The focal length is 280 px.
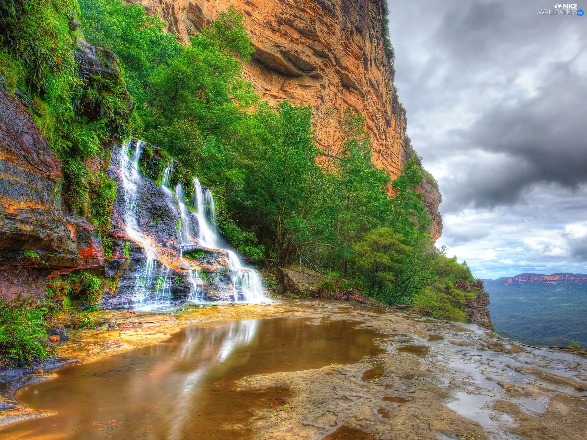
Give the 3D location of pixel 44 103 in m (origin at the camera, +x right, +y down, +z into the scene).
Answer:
(-5.26, -2.46, 5.80)

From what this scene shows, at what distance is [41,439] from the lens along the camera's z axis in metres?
2.44

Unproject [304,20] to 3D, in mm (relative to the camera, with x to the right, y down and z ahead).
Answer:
(1311, -24825, 34188)

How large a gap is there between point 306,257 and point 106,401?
21.0m

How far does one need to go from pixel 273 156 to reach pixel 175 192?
23.8 ft

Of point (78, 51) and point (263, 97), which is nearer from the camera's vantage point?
point (78, 51)

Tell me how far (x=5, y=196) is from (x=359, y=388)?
6.20 m

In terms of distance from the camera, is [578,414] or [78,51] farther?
[78,51]

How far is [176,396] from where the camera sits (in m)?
3.47

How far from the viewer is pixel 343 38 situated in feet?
126

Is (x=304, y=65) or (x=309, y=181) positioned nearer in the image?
(x=309, y=181)

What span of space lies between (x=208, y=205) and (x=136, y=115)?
705 centimetres

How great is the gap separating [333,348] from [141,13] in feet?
82.5

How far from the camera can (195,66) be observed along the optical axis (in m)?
18.4

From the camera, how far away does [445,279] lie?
24.3 m

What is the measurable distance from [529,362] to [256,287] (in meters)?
11.4

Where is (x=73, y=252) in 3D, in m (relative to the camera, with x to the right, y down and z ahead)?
(-4.49, 0.67, 5.62)

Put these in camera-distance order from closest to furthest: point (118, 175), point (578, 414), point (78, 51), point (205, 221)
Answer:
1. point (578, 414)
2. point (78, 51)
3. point (118, 175)
4. point (205, 221)

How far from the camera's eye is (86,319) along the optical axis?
21.8 feet

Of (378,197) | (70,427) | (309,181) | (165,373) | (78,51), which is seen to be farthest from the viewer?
(378,197)

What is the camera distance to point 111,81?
9.65 m

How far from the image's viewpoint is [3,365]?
3.73 m

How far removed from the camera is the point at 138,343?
19.0 feet
